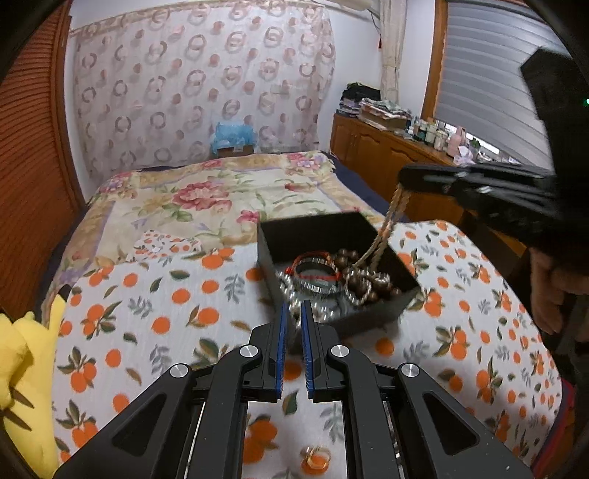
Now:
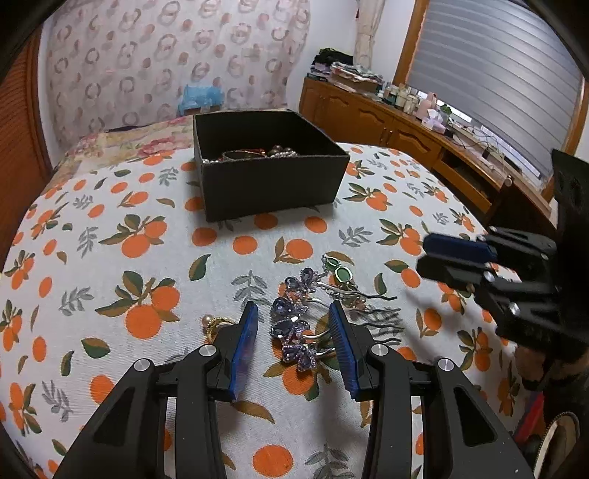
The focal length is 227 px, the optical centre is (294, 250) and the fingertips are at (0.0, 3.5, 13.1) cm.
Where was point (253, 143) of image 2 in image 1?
[318, 244]
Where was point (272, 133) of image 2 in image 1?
[335, 233]
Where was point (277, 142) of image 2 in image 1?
[341, 244]
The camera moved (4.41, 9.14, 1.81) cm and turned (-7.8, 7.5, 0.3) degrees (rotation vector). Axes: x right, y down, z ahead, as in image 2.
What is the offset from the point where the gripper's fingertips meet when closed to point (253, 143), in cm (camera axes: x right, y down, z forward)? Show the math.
Match in image 1: (318, 244)
Lens distortion: too large to triangulate
Depth by eye ≈ 25.9 cm
Right of the camera ≈ -5.1 cm
Down from the camera ≈ -13.4 cm
Offset = (right, down, depth) - fingertips = (-5.1, -13.4, 25.9) - (0.0, 3.5, 13.1) = (-5.1, -16.9, 12.8) cm
Between the fingers? no
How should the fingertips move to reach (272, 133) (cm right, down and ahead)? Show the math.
Match in image 1: (335, 233)
Lens distortion: too large to triangulate
Depth by eye ≈ 25.9 cm
Right of the camera ≈ -2.8 cm
Down from the camera ≈ -14.8 cm
Offset = (right, down, depth) - fingertips = (-2.8, -14.8, 25.9) - (0.0, 3.5, 13.1) = (-2.8, -18.3, 12.8) cm
Between the fingers? no
